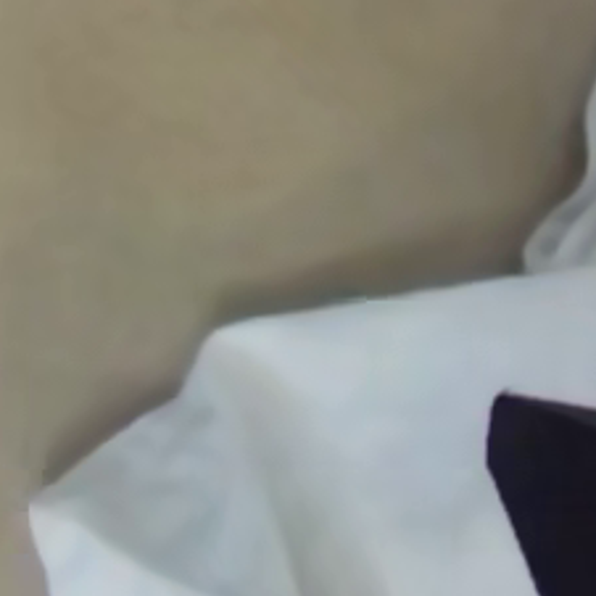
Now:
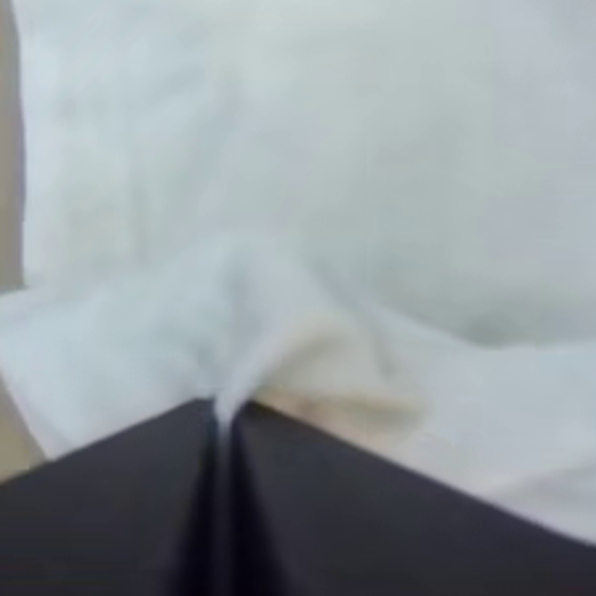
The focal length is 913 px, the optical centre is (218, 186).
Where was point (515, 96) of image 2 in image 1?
out of view
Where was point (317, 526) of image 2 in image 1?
on the gripper
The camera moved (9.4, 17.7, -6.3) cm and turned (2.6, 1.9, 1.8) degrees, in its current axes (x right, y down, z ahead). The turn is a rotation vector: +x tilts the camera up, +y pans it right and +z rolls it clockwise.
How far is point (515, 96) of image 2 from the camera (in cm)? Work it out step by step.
Match in image 1: out of view, so can't triangulate
Depth ≈ 22.2 cm
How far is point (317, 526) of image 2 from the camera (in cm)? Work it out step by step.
Match in image 1: it moves with the camera, so can't triangulate
Depth ≈ 6.2 cm
